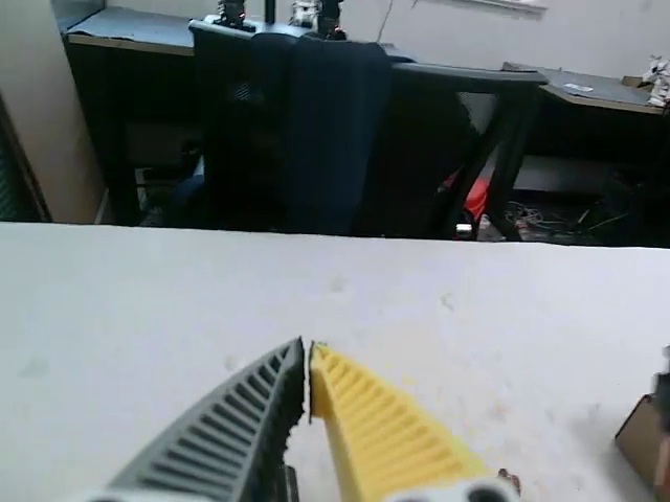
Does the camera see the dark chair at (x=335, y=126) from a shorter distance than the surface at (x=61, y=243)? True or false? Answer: false
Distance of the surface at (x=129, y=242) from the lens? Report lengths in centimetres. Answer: around 56.7 cm
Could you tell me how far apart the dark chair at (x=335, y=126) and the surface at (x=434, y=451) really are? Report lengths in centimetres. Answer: around 65.9 cm
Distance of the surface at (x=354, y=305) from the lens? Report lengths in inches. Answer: around 18.9 in
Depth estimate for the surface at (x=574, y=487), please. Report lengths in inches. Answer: around 13.4 in
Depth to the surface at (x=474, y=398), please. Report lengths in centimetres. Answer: around 39.7 cm
